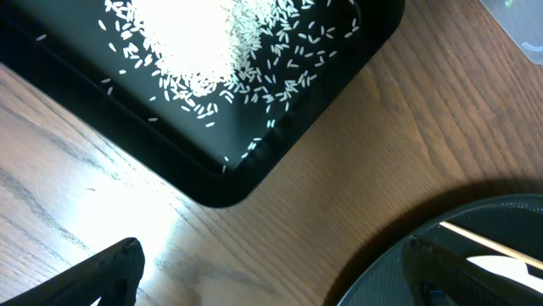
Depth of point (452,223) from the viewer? about 25.5 cm
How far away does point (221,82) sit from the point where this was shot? about 19.7 cm
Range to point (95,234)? about 21.4 cm
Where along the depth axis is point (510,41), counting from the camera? about 22.6 cm
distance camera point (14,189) about 19.7 cm
